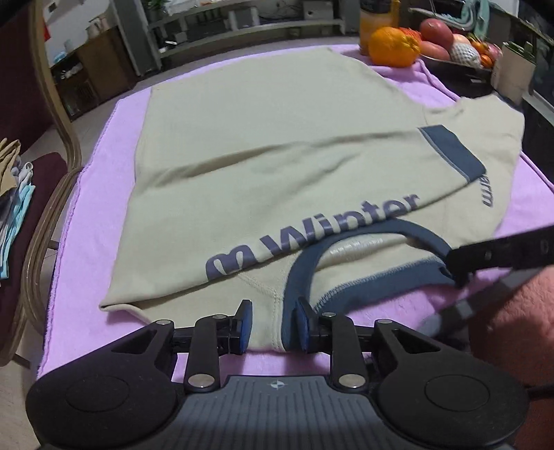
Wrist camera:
Taking depth into account, what's the distance between the spot at (70, 141) and the beige sweatshirt at (263, 145)?
A. 0.10 meters
B. 0.39 meters
C. 0.20 meters
B
Tell me the distance from the viewpoint to the orange at (393, 47).
A. 0.52 meters
B. 0.32 meters
B
The lilac blanket at (90, 222) — depth?
A. 0.13 meters
B. 0.25 meters
C. 0.07 meters
D. 0.47 meters
B
Please verify whether the lens is less than 0.1 meters from the beige sweatshirt at (263, 145).
A. Yes
B. No
B
